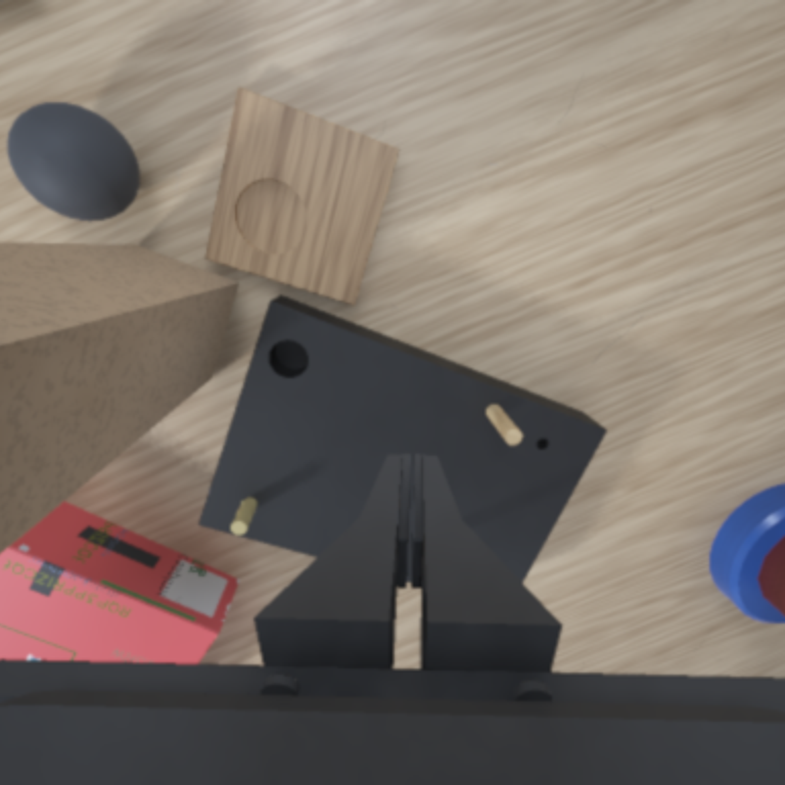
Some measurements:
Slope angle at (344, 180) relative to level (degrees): 0°
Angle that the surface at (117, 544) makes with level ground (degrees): 90°
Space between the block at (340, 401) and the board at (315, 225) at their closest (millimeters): 6 mm
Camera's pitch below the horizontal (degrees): 72°
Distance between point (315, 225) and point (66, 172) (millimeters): 87 mm
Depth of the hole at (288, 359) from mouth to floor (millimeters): 16 mm
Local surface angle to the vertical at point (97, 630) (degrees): 90°
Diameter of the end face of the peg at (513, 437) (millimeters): 7 mm
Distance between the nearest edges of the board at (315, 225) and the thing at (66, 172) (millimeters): 28 mm
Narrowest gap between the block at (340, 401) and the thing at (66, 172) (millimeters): 64 mm
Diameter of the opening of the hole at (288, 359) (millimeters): 17 mm
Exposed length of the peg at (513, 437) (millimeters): 30 mm
